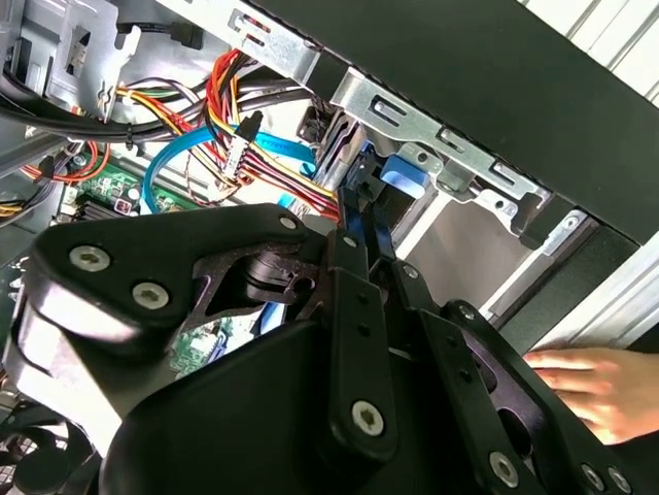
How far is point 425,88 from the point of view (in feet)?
0.391

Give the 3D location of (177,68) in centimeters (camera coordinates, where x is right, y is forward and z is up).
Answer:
(-10.1, 27.4, 12.0)

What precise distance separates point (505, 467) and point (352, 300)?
0.138 ft

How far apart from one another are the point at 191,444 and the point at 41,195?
1.020ft

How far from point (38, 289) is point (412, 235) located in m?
0.129

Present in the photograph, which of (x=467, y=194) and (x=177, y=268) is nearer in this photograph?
(x=177, y=268)

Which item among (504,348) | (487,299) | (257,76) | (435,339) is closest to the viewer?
(435,339)

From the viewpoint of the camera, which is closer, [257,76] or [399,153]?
[399,153]

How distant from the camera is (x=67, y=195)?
0.303 meters

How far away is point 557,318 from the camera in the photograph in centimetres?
16.0

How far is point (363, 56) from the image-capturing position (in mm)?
116

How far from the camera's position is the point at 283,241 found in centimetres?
10.9

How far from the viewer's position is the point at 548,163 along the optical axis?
0.425 feet

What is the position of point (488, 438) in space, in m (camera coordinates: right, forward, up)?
(0.028, 0.071, -0.034)

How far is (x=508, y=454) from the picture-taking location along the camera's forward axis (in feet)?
0.229

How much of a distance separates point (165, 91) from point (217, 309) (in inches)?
8.37

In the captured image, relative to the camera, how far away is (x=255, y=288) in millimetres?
110

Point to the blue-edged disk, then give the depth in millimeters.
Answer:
(396,169), 144 millimeters
